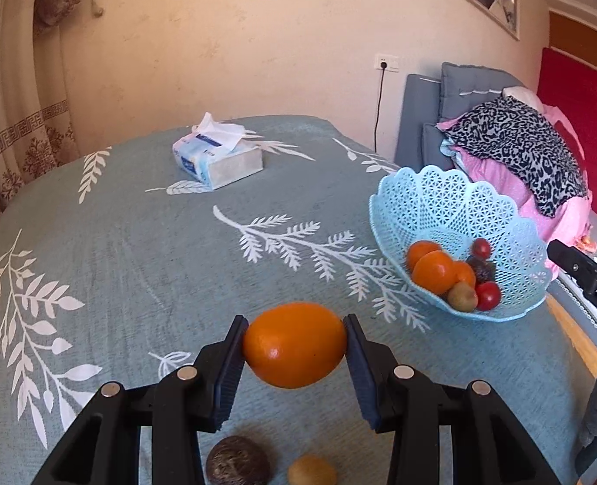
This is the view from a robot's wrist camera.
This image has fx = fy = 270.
In this picture, how far from the camera is the spot at 231,111? Answer: 104.0 centimetres
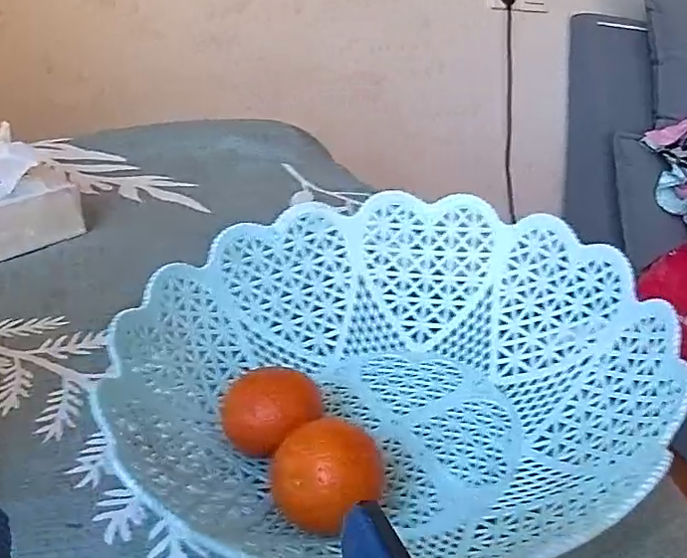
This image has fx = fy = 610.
In this picture, how far from the camera is the spot at 204,511? Answer: 17.6 centimetres
